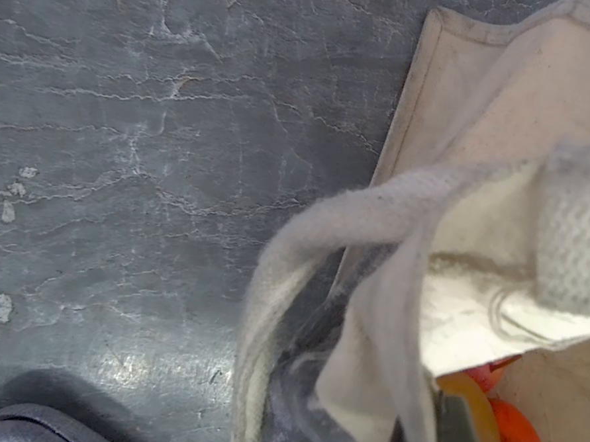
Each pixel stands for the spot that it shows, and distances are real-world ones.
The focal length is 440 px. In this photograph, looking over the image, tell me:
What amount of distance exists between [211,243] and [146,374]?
80mm

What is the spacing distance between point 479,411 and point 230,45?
24.1cm

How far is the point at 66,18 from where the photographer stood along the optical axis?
26.3cm

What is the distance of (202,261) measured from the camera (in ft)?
0.967

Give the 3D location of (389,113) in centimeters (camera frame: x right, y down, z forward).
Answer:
(6.2, -6.6, 28.3)

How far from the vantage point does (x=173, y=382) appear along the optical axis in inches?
12.14

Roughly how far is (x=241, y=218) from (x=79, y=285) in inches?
3.50

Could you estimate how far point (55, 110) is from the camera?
0.273 m

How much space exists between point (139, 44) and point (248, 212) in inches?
4.09

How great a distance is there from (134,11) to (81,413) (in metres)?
0.212

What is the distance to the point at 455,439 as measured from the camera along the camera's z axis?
0.077 metres

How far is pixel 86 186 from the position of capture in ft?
0.924

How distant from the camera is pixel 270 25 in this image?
268 mm

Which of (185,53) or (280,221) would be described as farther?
(280,221)

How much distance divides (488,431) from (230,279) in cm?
17.1

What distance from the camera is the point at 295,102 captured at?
0.913ft

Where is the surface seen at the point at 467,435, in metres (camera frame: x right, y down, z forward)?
(0.031, 0.036, 0.078)

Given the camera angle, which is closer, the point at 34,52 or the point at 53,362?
the point at 34,52

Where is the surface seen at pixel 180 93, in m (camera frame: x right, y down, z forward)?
(-0.060, -0.068, 0.274)

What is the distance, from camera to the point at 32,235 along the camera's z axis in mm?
285
